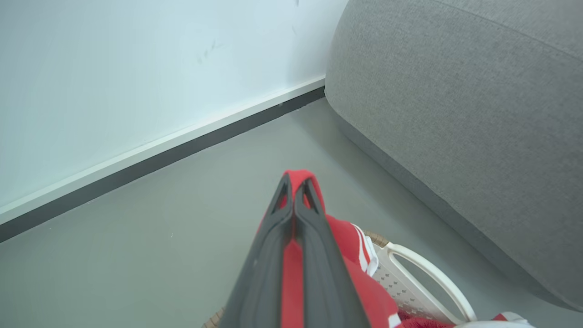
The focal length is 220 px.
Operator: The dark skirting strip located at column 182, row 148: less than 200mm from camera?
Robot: Nope
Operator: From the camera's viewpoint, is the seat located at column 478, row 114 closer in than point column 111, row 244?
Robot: Yep
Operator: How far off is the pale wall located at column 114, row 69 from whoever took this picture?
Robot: I'd say 31.8cm.
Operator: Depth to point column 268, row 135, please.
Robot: 55.0cm or so.
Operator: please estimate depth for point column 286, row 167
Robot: Approximately 49.5cm.
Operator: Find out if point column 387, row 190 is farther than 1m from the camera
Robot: Nope
